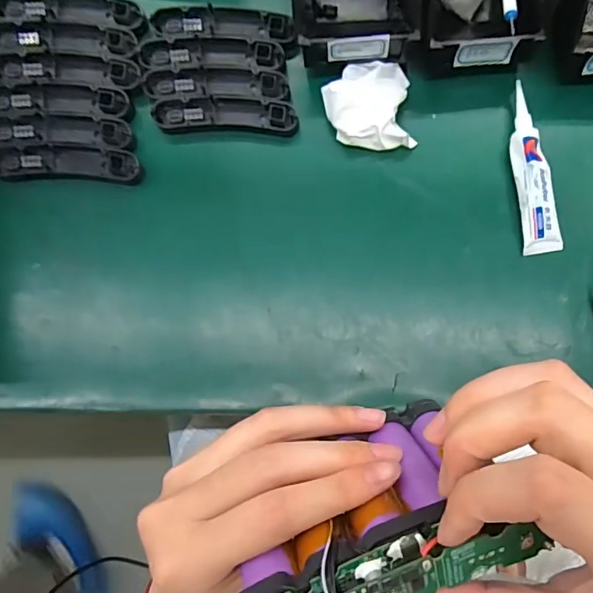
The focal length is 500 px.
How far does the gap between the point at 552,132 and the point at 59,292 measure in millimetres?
477

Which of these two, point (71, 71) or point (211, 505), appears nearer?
point (211, 505)

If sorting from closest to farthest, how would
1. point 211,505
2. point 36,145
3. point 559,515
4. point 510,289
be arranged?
point 559,515
point 211,505
point 510,289
point 36,145

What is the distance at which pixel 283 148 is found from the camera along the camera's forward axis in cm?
48.9

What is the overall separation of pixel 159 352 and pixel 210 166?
6.85 inches

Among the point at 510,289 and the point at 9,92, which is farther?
the point at 9,92

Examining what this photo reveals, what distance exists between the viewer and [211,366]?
18.52 inches

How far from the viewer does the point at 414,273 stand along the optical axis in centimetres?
45.9

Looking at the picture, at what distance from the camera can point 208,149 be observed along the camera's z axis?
1.620ft

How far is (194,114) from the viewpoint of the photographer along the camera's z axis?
49.6 cm

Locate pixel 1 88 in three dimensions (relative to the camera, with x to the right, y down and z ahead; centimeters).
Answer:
(-24.2, -17.0, 51.1)

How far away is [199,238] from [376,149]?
0.592 feet

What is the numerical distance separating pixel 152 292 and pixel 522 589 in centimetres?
41.2

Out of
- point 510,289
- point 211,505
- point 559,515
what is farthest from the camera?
point 510,289

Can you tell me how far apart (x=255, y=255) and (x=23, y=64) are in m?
0.250

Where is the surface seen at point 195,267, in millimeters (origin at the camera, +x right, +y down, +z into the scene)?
(-87, -23, 492)

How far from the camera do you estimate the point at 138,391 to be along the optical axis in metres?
0.475

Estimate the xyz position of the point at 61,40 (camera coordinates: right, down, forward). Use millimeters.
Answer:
(-194, -213, 514)

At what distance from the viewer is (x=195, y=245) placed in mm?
493

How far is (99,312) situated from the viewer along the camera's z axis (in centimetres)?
49.3

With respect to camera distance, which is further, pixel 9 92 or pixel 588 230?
pixel 9 92

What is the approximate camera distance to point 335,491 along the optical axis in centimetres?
17.4

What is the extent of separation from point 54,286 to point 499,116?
43.2cm
